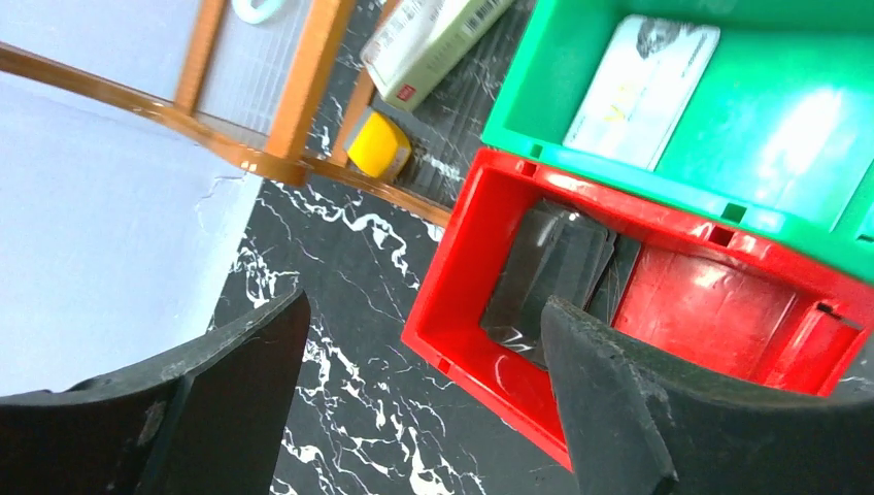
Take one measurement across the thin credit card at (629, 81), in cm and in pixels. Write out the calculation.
Physical span ≈ 5.7 cm
Endpoints: (599, 67), (685, 107)
Span in the image = √((685 - 599)² + (107 - 67)²) = 95 px
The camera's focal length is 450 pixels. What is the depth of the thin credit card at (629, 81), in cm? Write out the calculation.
Distance from the camera = focal length × physical span / span in the image = 450 × 5.7 / 95 = 27.0 cm
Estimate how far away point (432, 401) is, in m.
0.335
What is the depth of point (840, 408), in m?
0.044
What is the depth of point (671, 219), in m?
0.181
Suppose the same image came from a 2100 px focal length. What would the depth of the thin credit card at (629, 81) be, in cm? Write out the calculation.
Distance from the camera = focal length × physical span / span in the image = 2100 × 5.7 / 95 = 126.0 cm
